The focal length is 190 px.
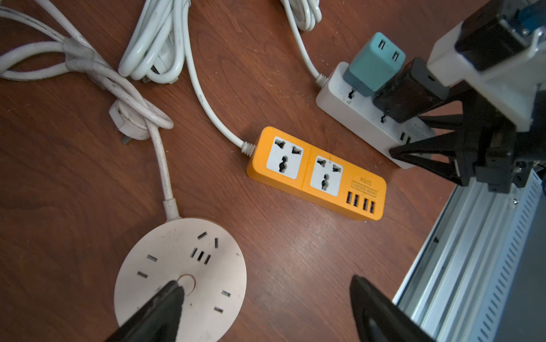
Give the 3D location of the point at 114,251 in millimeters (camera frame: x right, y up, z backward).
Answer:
(-139, -64, -170)

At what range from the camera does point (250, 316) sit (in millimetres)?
193

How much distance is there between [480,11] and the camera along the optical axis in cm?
13.2

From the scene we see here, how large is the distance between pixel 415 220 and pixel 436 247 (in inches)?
1.94

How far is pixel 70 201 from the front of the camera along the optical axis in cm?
16.7

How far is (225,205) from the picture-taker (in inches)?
7.93

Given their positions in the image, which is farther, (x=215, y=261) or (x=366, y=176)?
(x=366, y=176)

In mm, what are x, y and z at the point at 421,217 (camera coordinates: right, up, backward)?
(214, -56, -269)

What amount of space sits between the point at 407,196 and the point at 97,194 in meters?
0.361

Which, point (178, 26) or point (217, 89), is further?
point (217, 89)

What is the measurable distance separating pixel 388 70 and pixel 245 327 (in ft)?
0.919

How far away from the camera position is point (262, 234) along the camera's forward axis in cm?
20.8

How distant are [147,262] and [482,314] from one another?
0.428 m

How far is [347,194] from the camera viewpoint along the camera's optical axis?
207mm

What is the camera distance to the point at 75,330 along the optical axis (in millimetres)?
157

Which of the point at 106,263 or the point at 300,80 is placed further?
the point at 300,80

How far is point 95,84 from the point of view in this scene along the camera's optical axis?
0.185 metres
